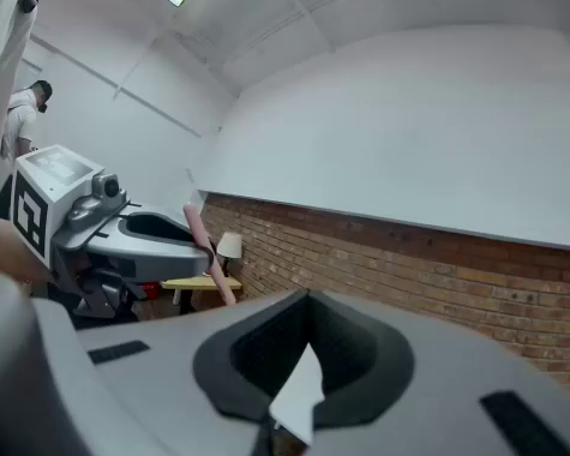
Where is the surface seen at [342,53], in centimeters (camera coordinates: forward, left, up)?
(111.9, -44.8, 155.0)

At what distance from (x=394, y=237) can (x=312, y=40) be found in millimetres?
1904

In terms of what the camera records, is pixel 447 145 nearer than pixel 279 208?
Yes

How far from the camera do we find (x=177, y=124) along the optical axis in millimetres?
1928

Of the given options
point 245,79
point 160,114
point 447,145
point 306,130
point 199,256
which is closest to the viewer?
point 199,256

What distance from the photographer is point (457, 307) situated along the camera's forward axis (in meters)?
0.541

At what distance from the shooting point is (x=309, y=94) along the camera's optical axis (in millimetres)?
1262

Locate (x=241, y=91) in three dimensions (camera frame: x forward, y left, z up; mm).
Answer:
(2303, 734, 2008)

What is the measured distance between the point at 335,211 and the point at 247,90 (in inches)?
93.44

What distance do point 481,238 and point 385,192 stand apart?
497mm

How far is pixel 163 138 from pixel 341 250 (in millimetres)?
2307

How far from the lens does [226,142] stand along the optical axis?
6.730 ft

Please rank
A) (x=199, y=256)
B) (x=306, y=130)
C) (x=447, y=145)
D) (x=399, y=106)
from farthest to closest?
(x=306, y=130) > (x=399, y=106) > (x=447, y=145) > (x=199, y=256)

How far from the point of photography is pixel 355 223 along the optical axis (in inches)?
37.42

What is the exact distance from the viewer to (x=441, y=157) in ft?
1.894

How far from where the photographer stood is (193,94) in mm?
1937

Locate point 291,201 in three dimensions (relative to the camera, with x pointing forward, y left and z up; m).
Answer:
(1.120, -0.035, 0.167)

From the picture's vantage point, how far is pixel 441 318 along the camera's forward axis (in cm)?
58.1

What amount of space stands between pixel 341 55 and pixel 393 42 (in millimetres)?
474

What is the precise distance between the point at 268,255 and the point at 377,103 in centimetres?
125.6

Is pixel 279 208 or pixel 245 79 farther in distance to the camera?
pixel 245 79

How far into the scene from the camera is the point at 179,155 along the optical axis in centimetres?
206.2

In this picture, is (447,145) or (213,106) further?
(213,106)
